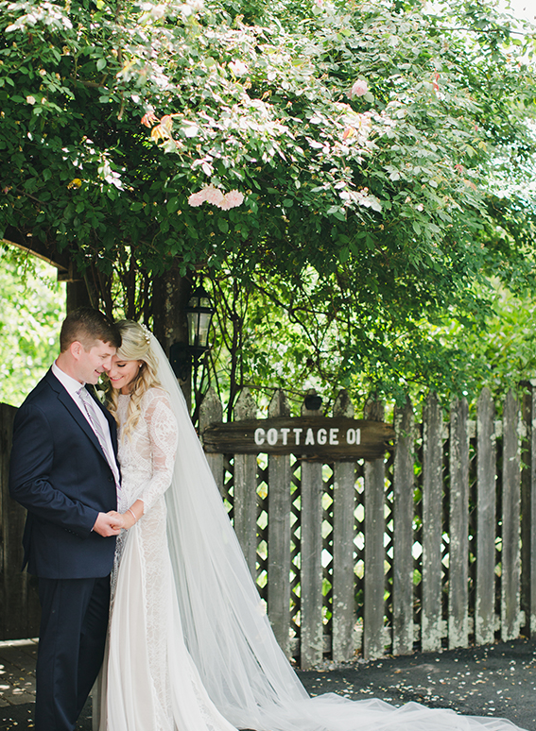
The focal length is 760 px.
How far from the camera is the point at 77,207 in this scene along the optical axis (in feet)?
11.1

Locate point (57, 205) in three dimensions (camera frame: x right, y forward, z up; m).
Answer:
(-0.97, 3.48, 0.74)

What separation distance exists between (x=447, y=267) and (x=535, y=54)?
186cm

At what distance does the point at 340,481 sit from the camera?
5047 mm

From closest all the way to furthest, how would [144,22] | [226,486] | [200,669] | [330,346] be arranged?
[144,22] → [200,669] → [226,486] → [330,346]

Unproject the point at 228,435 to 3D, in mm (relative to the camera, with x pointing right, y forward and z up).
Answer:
(-249, 4729, -442)

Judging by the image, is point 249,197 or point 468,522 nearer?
point 249,197

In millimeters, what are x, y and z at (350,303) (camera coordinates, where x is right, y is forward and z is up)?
(578, 5328, 436)

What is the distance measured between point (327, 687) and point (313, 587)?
0.63 m

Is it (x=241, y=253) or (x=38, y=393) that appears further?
(x=241, y=253)

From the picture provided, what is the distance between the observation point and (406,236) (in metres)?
4.06

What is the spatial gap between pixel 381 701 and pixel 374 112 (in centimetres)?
316

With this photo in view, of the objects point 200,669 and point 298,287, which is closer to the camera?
point 200,669

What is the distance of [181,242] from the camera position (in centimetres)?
372

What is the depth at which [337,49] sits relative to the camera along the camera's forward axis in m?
4.22

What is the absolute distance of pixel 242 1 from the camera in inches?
165

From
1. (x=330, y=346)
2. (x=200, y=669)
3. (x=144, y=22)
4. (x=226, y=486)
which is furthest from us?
(x=330, y=346)

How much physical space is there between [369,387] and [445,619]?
5.92ft

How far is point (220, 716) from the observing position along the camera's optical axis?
362cm

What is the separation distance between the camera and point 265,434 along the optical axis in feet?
15.8

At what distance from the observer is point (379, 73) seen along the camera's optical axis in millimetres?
4386

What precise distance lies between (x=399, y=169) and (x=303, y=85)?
671 millimetres

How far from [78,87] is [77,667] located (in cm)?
257
